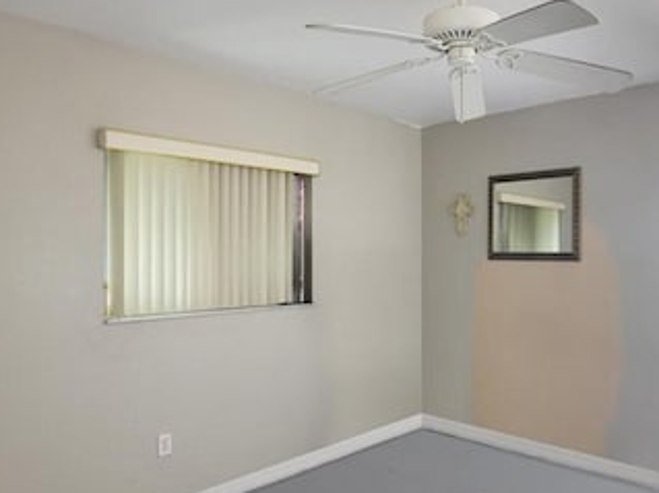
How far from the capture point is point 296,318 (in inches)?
146

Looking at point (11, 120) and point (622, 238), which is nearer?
point (11, 120)

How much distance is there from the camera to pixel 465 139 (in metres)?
4.28

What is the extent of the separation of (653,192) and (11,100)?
332 centimetres

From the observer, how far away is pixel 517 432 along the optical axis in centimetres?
389

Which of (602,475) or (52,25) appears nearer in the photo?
(52,25)

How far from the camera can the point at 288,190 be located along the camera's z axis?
12.3 ft

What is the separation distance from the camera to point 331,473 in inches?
142

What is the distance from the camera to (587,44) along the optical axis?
269 centimetres

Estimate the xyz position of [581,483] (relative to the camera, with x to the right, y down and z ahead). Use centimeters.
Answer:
(151, 142, 324)

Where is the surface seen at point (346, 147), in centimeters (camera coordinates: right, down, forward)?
(14, -67, 401)

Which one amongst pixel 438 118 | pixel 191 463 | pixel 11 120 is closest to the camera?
pixel 11 120

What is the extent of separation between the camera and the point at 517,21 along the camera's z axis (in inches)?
69.0

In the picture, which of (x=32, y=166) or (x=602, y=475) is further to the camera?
(x=602, y=475)

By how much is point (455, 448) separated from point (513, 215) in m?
1.70

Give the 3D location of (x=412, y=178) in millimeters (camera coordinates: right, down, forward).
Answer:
(669, -529, 4488)

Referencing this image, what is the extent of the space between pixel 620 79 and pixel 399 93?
1576 millimetres

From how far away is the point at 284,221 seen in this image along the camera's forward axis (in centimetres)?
371

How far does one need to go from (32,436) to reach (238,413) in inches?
41.5

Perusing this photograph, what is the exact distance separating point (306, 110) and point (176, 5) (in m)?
1.37

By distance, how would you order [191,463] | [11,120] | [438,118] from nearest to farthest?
[11,120] → [191,463] → [438,118]

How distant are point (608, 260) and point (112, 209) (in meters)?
2.83

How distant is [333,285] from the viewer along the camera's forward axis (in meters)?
3.93
